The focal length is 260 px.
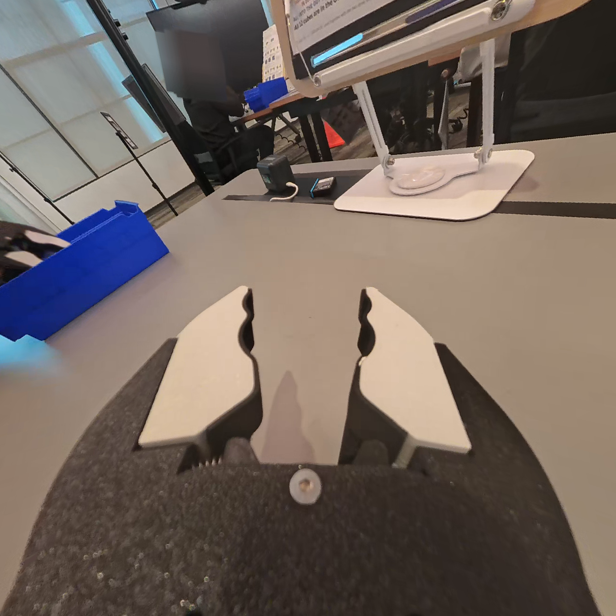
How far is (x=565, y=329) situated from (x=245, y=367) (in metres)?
0.212

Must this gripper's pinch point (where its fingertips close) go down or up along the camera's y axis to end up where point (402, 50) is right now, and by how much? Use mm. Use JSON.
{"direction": "up", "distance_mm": 231}

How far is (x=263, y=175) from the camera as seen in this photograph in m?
0.571

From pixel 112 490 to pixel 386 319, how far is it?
92 millimetres

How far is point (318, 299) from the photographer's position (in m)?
0.279

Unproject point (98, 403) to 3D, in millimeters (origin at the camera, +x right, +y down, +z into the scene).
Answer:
(-230, 105, 285)

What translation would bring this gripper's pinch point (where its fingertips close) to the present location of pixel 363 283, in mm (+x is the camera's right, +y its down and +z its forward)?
(58, -17, 128)

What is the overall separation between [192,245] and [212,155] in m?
2.087

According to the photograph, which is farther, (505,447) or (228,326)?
(228,326)

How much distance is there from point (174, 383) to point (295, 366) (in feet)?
0.521

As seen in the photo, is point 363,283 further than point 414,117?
No

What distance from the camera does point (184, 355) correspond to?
8.3 cm

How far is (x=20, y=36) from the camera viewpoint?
316.4 centimetres

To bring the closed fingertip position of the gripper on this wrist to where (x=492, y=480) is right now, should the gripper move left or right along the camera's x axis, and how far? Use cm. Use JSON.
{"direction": "right", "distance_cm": 3.9}

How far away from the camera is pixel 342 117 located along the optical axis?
2468 mm

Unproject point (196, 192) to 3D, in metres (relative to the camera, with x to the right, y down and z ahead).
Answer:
(-1.874, -1.933, 4.331)

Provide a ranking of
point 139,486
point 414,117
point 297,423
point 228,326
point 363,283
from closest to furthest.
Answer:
point 139,486 → point 228,326 → point 297,423 → point 363,283 → point 414,117

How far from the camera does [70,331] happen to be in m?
0.437

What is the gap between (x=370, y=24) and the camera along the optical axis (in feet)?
0.836

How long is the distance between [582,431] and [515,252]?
154mm

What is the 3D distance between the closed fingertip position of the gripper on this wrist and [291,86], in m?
3.351

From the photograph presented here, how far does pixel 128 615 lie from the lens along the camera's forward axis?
0.036 m

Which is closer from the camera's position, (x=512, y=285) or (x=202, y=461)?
(x=202, y=461)

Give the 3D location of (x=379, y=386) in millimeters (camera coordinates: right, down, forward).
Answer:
(20, 22, 74)

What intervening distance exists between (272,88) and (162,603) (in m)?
2.694

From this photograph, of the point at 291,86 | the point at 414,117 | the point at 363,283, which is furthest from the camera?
the point at 291,86

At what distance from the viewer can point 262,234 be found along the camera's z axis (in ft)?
1.450
